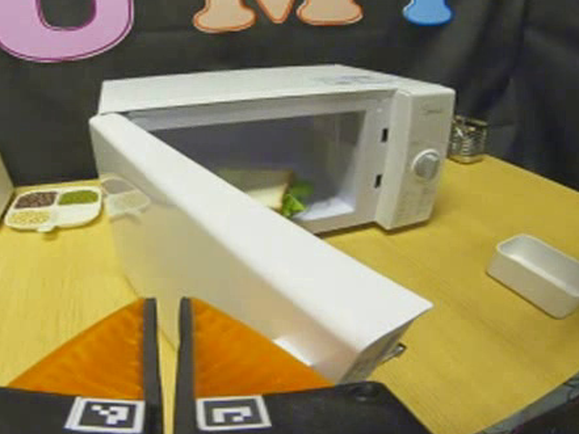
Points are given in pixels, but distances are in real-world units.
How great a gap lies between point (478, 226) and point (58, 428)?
627 millimetres

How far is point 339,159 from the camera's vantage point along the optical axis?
56.6 centimetres

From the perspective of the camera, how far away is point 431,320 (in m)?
0.419

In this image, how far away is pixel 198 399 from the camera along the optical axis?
85 millimetres

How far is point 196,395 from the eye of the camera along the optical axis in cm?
9.2

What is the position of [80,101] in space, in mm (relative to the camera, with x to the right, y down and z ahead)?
(-365, -230, 647)

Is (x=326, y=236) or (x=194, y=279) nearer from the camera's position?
(x=194, y=279)

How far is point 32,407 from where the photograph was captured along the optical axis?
0.224ft

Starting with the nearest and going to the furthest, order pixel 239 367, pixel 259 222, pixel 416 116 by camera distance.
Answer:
pixel 239 367 < pixel 259 222 < pixel 416 116

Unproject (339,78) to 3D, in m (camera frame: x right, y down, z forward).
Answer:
(0.074, -0.205, 0.532)

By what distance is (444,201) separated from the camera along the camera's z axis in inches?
26.46

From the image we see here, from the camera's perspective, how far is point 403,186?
20.49 inches

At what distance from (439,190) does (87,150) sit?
647 millimetres

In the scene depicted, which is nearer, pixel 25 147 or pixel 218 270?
pixel 218 270

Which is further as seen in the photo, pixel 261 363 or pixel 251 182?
pixel 251 182

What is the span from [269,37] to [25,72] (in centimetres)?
45.7

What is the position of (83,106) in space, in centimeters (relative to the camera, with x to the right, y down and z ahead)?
(-36.3, -22.1, 65.5)

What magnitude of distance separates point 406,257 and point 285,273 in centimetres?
41.2

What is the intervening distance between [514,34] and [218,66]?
799mm

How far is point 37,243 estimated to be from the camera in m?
0.510

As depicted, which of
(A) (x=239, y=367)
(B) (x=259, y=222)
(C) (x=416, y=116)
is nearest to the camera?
(A) (x=239, y=367)

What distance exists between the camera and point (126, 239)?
35.1cm

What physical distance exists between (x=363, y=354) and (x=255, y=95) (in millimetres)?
359
